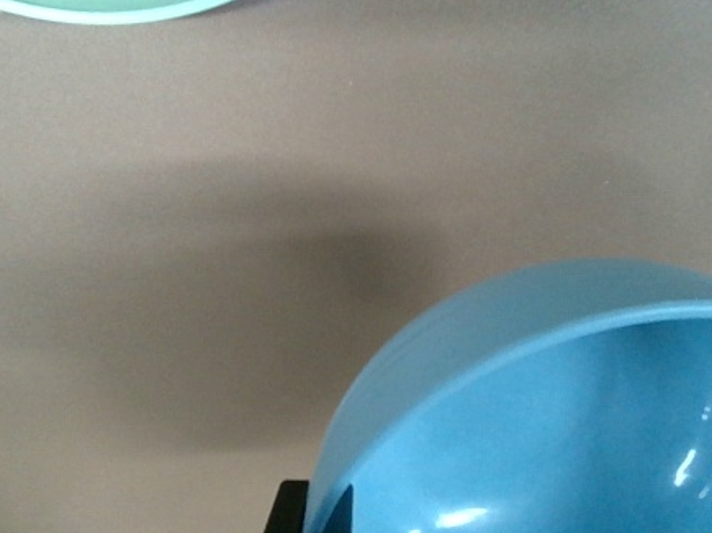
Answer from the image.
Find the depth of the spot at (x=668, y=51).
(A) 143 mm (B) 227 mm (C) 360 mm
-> (B)
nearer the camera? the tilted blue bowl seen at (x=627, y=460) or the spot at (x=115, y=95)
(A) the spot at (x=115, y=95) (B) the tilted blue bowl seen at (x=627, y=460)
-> (B)
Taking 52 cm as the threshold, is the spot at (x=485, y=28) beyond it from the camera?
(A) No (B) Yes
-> (A)
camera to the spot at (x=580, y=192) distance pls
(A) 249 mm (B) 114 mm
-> (A)
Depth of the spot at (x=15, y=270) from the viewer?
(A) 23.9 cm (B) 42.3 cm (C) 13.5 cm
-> (A)
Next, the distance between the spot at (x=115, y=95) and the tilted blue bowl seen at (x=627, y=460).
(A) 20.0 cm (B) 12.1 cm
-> (A)
